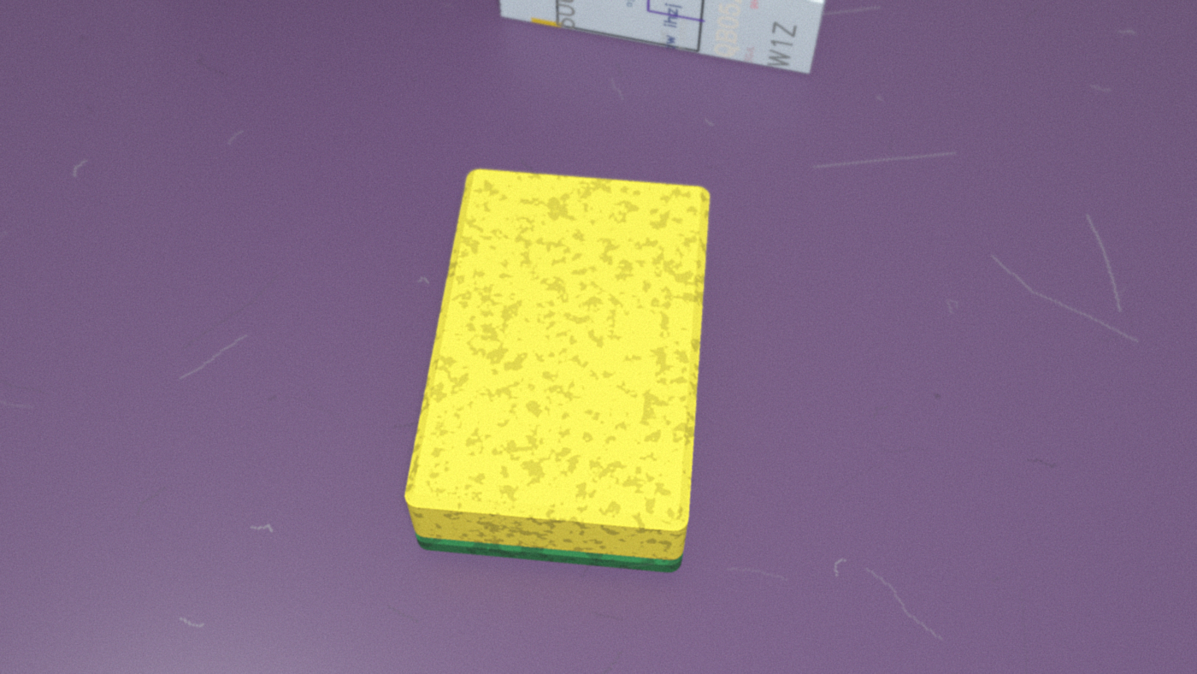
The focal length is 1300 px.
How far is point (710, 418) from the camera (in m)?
0.298
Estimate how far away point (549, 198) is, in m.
0.301
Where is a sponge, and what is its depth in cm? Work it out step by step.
Location: (564, 374)
Edge pixels: (541, 560), (576, 177)
Size in pixels = √((576 − 541)² + (560 − 177)²) = 385 px
Real size ≈ 8.9 cm
Depth = focal length × real size ÷ size in pixels = 1300 × 8.9 ÷ 385 = 30.1 cm
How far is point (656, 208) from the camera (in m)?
0.300
